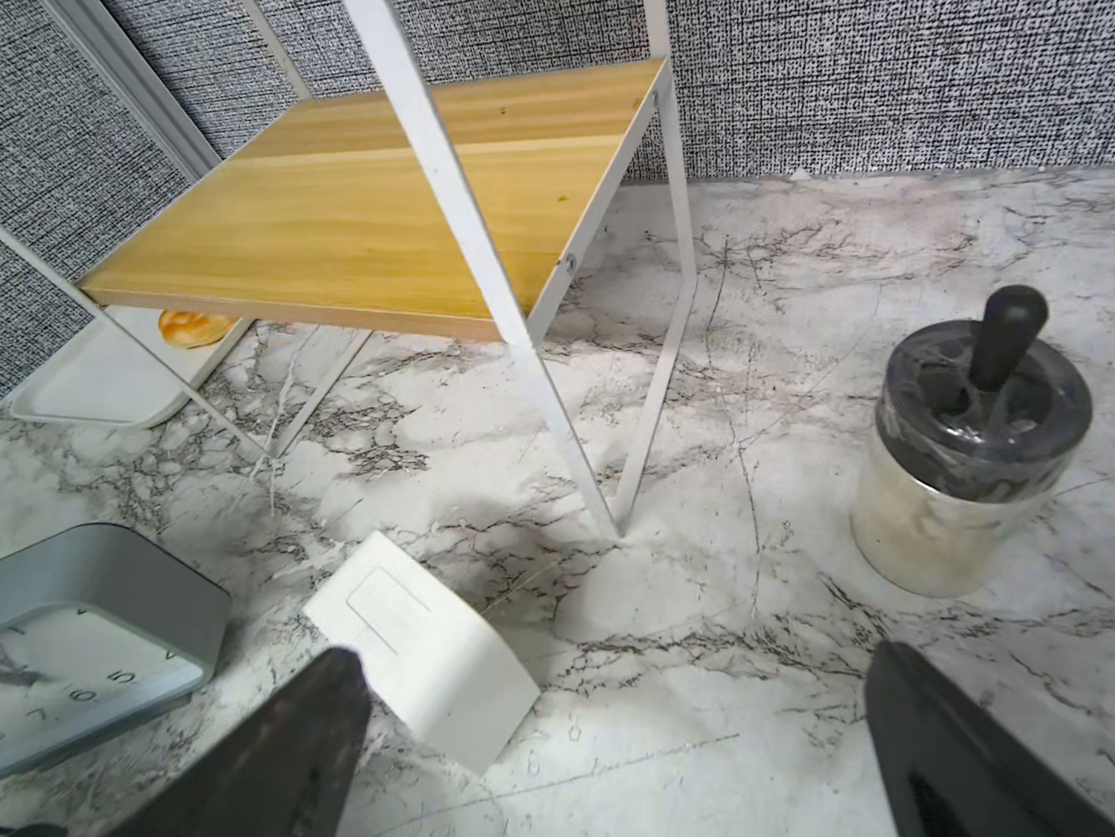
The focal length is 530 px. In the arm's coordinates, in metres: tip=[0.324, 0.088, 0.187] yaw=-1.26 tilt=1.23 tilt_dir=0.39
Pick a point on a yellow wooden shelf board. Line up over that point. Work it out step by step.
Yellow wooden shelf board: at (311, 233)
Going straight down, the gripper lands at: (708, 820)
Offset right in the picture: about -0.161 m
Offset up in the picture: about 0.203 m
Picture right, in the arm's axes = (cos(yaw), sin(yaw)) = (cos(-1.26), sin(-1.26)) = (0.306, -0.952)
Picture up, in the arm's axes = (-sin(yaw), cos(yaw)) = (0.952, 0.306)
Move = offset right * picture right + offset up * picture up = -0.161 * (0.306, -0.952) + 0.203 * (0.952, 0.306) = (0.144, 0.215) m
Goal = tip + move = (0.324, 0.088) + (0.144, 0.215) = (0.468, 0.303) m
Distance to move = sqrt(0.144^2 + 0.215^2) = 0.259 m
Lined up before moving (within 0.02 m)? 0.259 >= 0.02, so no
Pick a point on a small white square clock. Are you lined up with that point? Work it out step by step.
Small white square clock: at (58, 644)
Going straight down, the gripper lands at: (708, 820)
Offset right in the picture: about -0.308 m
Offset up in the picture: about 0.061 m
Picture right, in the arm's axes = (cos(yaw), sin(yaw)) = (cos(-1.26), sin(-1.26)) = (0.306, -0.952)
Picture up, in the arm's axes = (-sin(yaw), cos(yaw)) = (0.952, 0.306)
Move = offset right * picture right + offset up * picture up = -0.308 * (0.306, -0.952) + 0.061 * (0.952, 0.306) = (-0.036, 0.312) m
Goal = tip + move = (0.324, 0.088) + (-0.036, 0.312) = (0.288, 0.400) m
Distance to move = sqrt((-0.036)^2 + 0.312^2) = 0.314 m
Lined up (within 0.02 m)? 0.314 >= 0.02, so no
